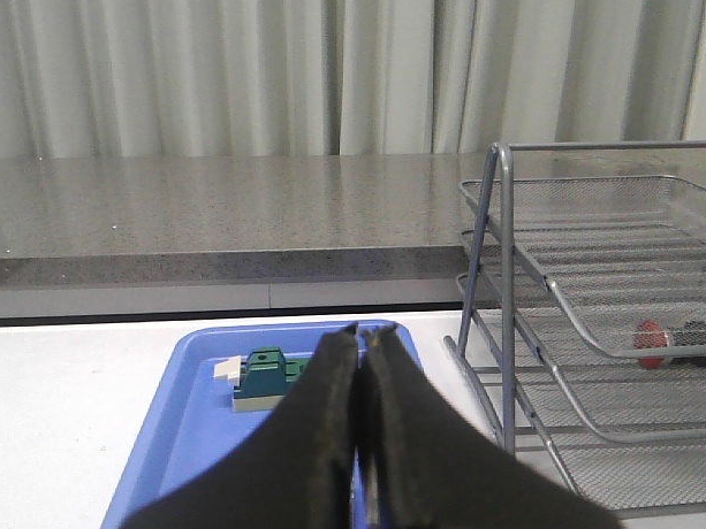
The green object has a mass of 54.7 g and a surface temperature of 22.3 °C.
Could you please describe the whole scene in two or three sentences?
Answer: A blue tray holding a green and white object sits on a white surface, with a dark, blurry gripper in the foreground. To the right is a grey metal rack with wire mesh shelves, one of which holds a red and black object. Behind them are a speckled grey-brown surface and pale curtains.
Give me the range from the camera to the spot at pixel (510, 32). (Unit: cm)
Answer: about 120.9 centimeters
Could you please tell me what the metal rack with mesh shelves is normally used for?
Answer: Holding or storing items
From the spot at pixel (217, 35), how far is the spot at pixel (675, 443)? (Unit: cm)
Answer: about 107.2 centimeters
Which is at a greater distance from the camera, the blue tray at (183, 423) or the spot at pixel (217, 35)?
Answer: the spot at pixel (217, 35)
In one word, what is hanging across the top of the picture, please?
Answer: Curtains
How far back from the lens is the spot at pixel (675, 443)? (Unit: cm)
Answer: about 49.3 centimeters
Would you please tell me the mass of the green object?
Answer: 54.7 g
